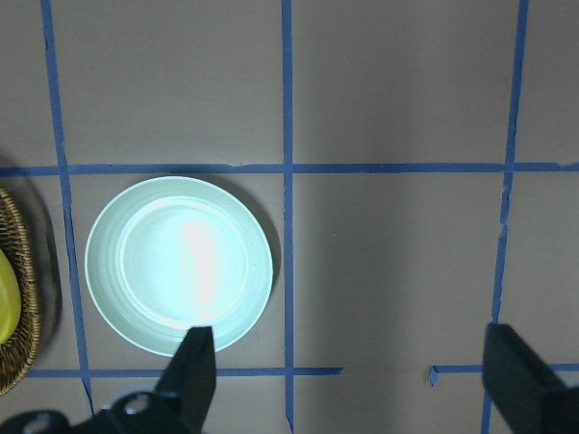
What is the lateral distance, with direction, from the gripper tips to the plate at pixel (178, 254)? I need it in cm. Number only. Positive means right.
-16.9
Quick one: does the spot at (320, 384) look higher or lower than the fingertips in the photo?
lower
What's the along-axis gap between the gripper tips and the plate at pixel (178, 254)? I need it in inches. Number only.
12.9
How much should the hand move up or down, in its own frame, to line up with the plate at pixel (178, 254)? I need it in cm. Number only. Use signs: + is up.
-5.9
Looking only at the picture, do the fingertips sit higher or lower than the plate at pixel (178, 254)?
lower
